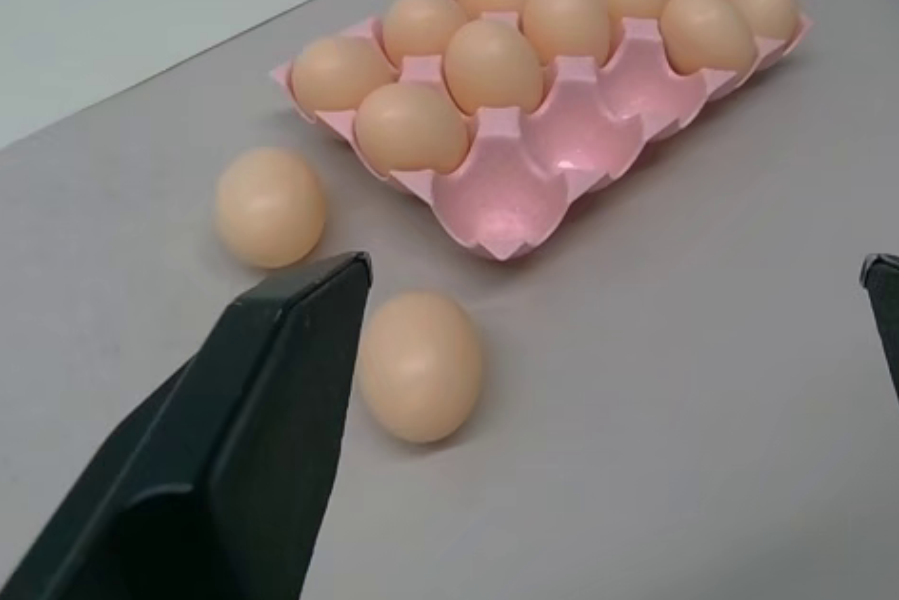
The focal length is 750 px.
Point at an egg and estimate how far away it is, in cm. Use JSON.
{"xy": [421, 351], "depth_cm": 21.7}
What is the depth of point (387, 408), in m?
0.214
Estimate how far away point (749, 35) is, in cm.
32.9
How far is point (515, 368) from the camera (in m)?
0.251
